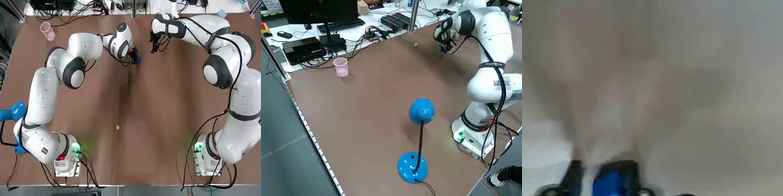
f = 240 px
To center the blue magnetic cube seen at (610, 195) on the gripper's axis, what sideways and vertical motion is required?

It needs 4 mm right and 2 mm down.

